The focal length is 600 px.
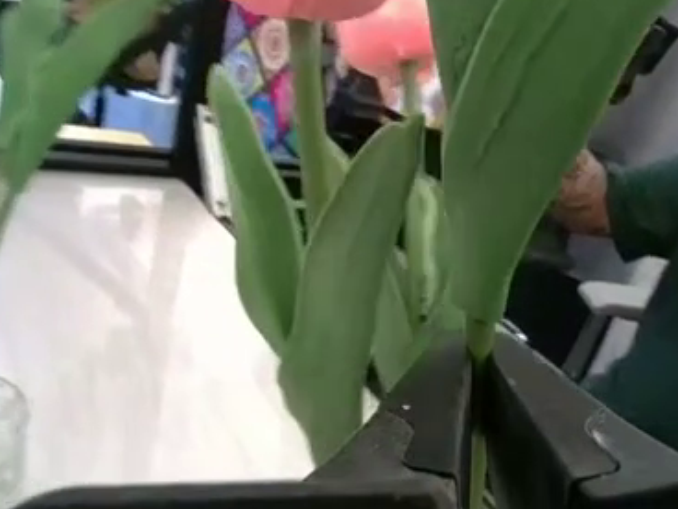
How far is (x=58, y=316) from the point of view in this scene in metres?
0.502

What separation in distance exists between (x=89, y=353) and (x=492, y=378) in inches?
17.37

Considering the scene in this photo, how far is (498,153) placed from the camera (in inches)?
3.40

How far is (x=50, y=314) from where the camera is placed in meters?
0.501

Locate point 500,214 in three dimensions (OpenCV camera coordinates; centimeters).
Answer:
(2.5, -0.6, 9.0)

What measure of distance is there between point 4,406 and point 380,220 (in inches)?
9.57

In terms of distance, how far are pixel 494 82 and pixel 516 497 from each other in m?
0.057

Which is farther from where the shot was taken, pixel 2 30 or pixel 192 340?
pixel 192 340

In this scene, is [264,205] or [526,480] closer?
[526,480]

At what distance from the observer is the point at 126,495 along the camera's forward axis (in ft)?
0.120

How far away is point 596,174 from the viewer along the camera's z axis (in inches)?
32.69

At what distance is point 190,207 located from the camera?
2.509ft

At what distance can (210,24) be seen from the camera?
75.3 cm

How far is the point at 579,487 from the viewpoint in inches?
2.15

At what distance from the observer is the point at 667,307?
0.790m

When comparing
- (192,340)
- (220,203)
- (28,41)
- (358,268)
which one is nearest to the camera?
(358,268)

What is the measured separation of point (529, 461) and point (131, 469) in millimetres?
362

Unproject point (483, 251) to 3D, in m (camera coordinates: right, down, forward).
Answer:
(0.023, 0.000, 0.092)

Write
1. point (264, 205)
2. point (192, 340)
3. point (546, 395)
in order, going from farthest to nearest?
point (192, 340) > point (264, 205) > point (546, 395)

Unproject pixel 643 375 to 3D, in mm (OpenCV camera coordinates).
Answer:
(438, 174, 804)

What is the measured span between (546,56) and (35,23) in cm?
24.6

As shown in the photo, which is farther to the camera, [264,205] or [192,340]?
[192,340]

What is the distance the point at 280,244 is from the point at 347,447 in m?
0.088
